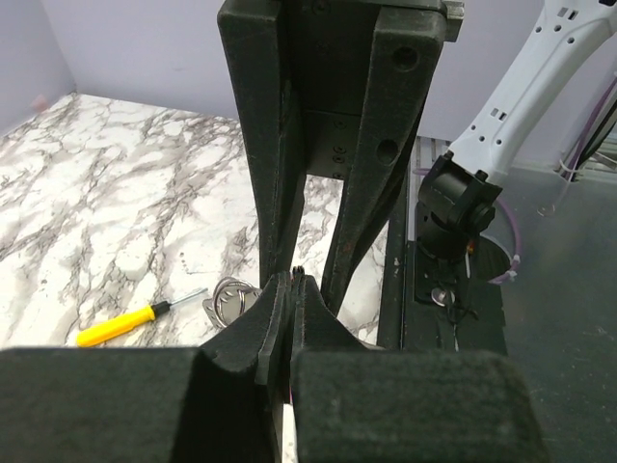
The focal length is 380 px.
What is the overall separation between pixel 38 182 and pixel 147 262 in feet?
0.880

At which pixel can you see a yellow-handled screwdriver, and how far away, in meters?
(123, 325), 0.419 meters

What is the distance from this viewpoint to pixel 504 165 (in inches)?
16.48

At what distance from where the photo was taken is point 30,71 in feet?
2.373

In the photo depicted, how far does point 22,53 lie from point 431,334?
2.829 feet

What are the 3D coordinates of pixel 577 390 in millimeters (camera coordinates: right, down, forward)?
(296, 171, 416)

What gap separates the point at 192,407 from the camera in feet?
0.112

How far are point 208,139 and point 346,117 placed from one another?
23.95 inches

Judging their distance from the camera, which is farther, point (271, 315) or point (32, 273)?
point (32, 273)

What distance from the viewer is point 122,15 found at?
2.335 feet

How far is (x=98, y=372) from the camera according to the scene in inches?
1.26

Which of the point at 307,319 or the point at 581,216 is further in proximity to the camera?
the point at 581,216

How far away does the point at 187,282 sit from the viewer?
19.00 inches

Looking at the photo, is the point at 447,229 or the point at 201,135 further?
the point at 201,135

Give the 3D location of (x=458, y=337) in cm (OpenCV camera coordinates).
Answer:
(17.6, 12.1, 45.2)

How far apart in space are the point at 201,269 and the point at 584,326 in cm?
49.9

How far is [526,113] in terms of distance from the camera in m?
0.396

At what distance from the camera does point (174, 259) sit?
50.5 centimetres
